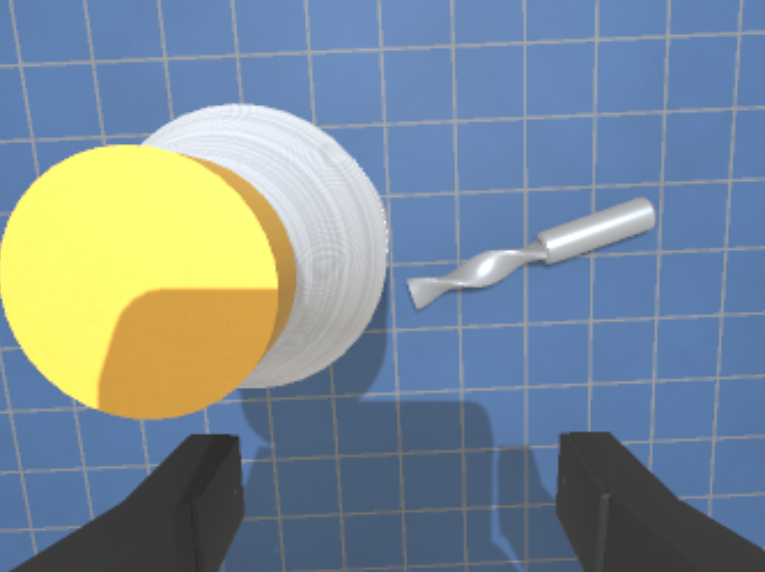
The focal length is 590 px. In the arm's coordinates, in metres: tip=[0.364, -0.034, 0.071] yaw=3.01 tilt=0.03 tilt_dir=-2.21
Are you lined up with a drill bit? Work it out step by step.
Drill bit: at (543, 246)
Where the gripper would land: (394, 355)
Offset right in the picture ~ 0.054 m
Offset up in the picture ~ 0.042 m
Picture right, in the arm's axes = (cos(yaw), sin(yaw)) = (cos(3.01), sin(3.01)) = (-0.991, 0.131)
Picture up, in the arm's axes = (-sin(yaw), cos(yaw)) = (-0.131, -0.991)
Move = offset right * picture right + offset up * picture up = 0.054 * (-0.991, 0.131) + 0.042 * (-0.131, -0.991) = (-0.059, -0.035) m
New position = tip + move = (0.364, -0.034) + (-0.059, -0.035) = (0.305, -0.069) m
Length of the move = sqrt((-0.059)**2 + (-0.035)**2) = 0.069 m
Lined up (within 0.02 m)? 0.069 >= 0.02, so no
